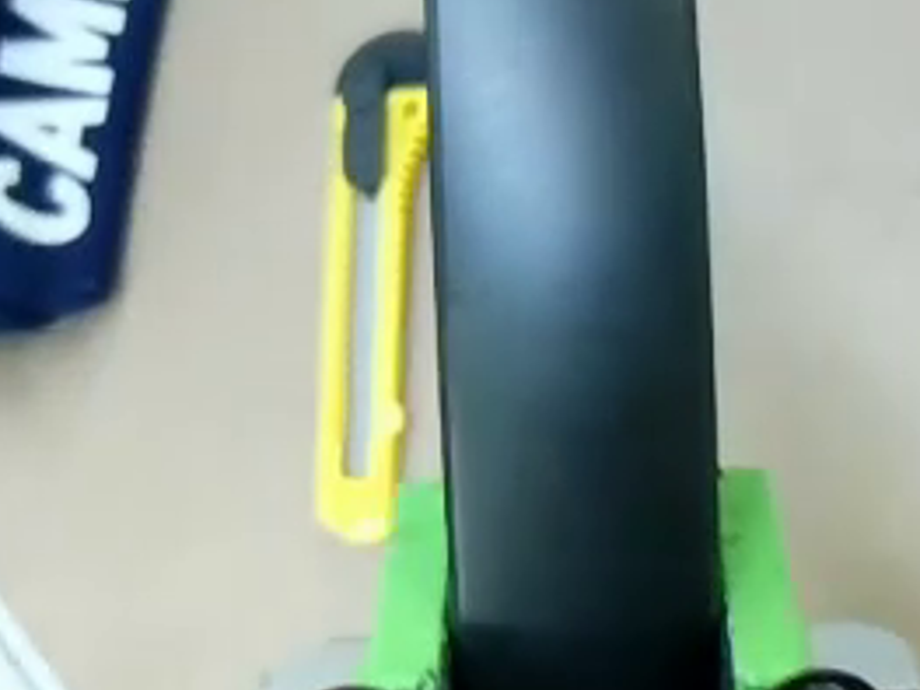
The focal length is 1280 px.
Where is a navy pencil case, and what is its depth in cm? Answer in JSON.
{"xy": [22, 40], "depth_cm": 36.9}
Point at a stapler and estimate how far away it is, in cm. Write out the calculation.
Position in the image: (571, 327)
Edges: (443, 424), (716, 418)
Span in pixels = √((716 − 443)² + (424 − 418)²) = 273 px
Physical span ≈ 2.6 cm
Depth = focal length × physical span ÷ span in pixels = 1280 × 2.6 ÷ 273 = 12.2 cm
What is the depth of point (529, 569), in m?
0.12
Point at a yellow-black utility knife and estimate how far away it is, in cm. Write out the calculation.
Position in the image: (376, 306)
Edges: (355, 544), (384, 37)
Span in pixels = √((384 − 355)² + (544 − 37)²) = 508 px
Physical span ≈ 14.6 cm
Depth = focal length × physical span ÷ span in pixels = 1280 × 14.6 ÷ 508 = 36.8 cm
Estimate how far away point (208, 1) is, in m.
0.40
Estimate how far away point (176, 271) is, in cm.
38.7
